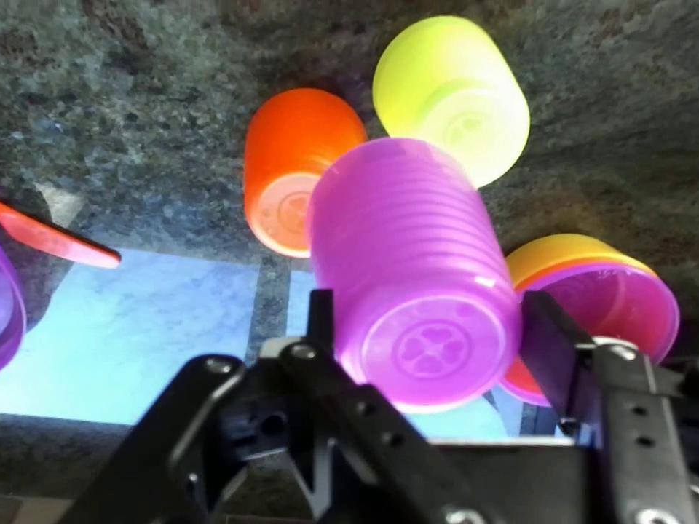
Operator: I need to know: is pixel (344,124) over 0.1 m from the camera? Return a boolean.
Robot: True
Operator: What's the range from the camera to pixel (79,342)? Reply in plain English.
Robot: Close to 0.416 m.
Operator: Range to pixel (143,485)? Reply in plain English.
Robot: The depth is 0.081 m.
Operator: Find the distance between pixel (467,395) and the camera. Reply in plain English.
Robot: Close to 0.165 m.
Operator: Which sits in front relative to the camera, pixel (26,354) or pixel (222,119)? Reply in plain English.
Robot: Pixel (222,119) is closer.
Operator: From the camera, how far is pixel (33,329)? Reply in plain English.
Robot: 0.407 m, roughly.
